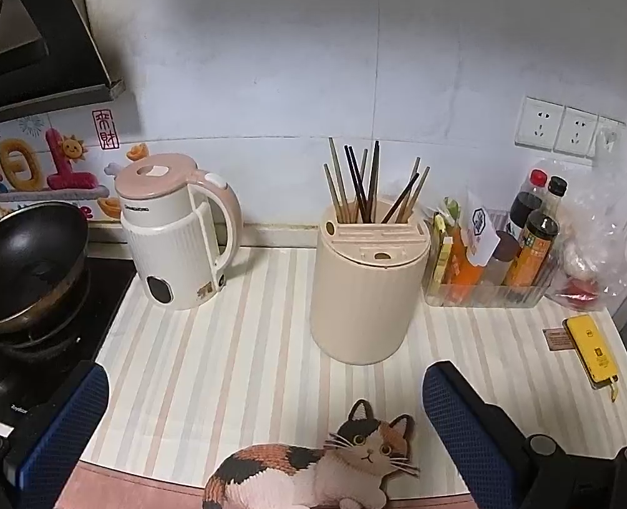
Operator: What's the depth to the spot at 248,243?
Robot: 74.0 cm
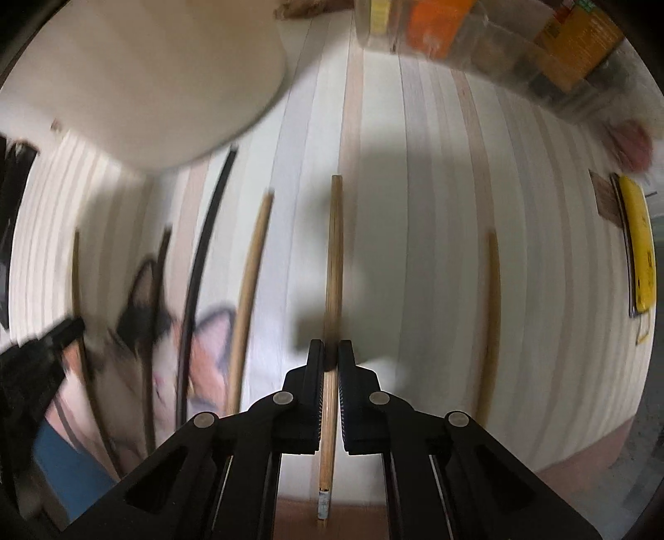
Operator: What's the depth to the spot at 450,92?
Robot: 12.1 cm
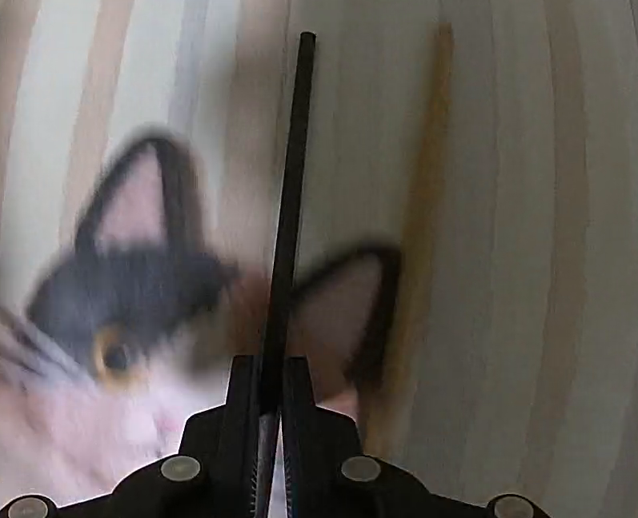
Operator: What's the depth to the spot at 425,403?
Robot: 12.5 cm
